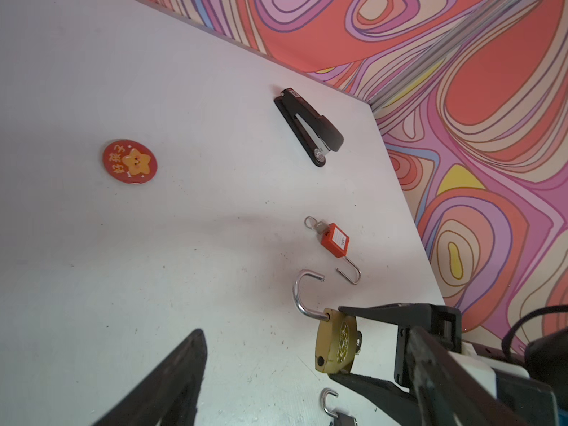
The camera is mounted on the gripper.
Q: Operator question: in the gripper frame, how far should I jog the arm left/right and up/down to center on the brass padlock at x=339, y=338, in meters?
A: Right: 0.031 m and down: 0.107 m.
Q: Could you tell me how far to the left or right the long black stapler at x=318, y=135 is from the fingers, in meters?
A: Right: 0.027 m.
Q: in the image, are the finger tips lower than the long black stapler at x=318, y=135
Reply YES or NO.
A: YES.
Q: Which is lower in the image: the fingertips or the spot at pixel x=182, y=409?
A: The spot at pixel x=182, y=409.
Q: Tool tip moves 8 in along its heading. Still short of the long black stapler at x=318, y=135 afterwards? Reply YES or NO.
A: YES.
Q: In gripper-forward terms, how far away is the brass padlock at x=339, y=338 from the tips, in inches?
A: 3.2 in.
